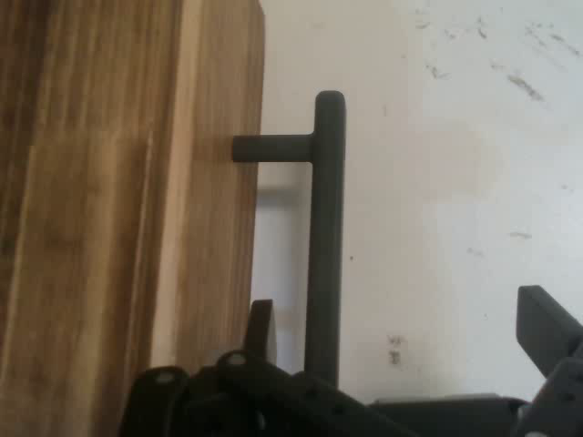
Question: Distance from camera: which is greater, pixel (348,149) or the handle? Reply in plain English.
Answer: Pixel (348,149) is the farther one.

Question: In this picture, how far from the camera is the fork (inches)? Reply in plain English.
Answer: I can't spot any fork.

